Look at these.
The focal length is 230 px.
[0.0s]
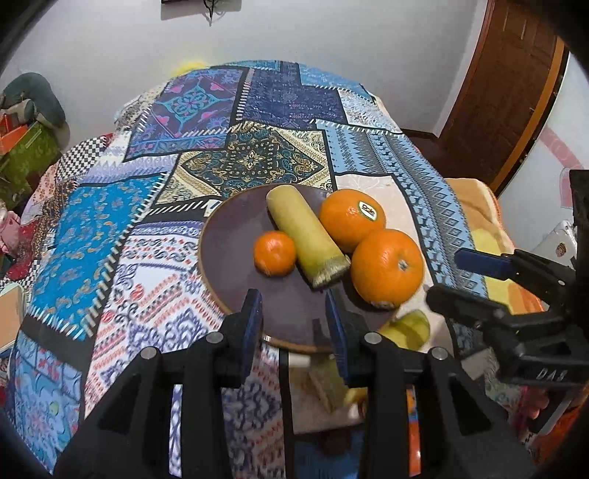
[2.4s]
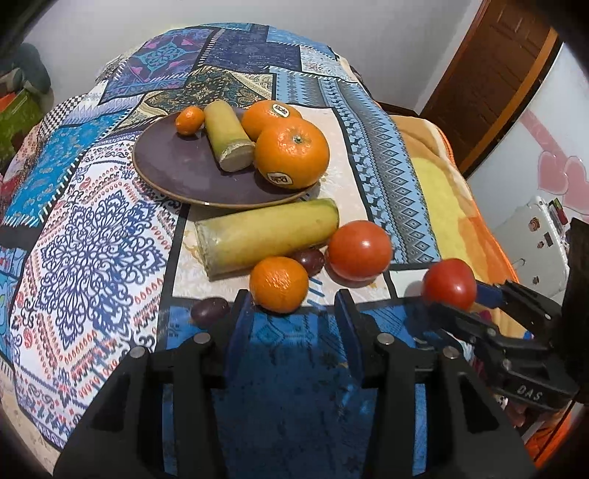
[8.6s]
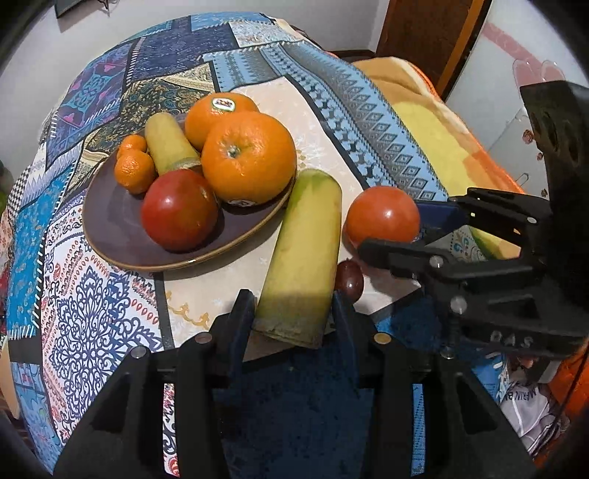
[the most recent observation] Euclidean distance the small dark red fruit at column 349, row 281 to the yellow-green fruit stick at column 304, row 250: 0.032 m
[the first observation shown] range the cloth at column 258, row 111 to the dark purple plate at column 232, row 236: 0.261 m
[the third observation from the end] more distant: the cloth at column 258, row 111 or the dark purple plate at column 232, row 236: the cloth
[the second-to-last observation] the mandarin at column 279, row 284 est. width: 0.036 m
